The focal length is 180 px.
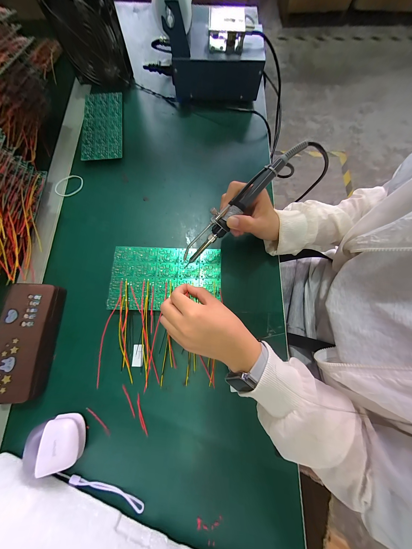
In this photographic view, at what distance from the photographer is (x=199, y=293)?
0.257 m

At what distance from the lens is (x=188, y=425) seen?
25.0 cm

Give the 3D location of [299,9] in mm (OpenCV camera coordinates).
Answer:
(475, -1351, 910)

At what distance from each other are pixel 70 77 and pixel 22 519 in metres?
0.800

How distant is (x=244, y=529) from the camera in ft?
0.724

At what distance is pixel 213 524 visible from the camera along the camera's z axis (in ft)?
0.727

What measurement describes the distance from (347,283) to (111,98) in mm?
581

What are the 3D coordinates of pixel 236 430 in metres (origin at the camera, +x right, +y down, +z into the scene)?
(0.043, 0.223, 0.255)

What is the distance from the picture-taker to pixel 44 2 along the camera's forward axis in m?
0.299

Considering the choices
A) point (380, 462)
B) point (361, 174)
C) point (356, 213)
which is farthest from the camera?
point (361, 174)

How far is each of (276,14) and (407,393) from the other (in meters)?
1.878

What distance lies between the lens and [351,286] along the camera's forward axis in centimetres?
27.9

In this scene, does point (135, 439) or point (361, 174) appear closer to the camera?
point (135, 439)

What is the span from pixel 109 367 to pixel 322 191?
57.78 inches

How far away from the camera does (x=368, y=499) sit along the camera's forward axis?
0.583 feet

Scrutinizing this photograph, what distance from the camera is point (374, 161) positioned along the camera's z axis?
1.211 m

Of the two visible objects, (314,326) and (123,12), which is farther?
(123,12)

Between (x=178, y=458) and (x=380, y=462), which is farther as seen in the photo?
(x=178, y=458)

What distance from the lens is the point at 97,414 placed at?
24.9 cm

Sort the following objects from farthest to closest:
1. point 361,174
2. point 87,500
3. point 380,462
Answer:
point 361,174 > point 87,500 > point 380,462

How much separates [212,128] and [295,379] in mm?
485

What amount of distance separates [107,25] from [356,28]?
1595 mm

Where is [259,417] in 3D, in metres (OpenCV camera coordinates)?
(0.070, 0.186, 0.232)
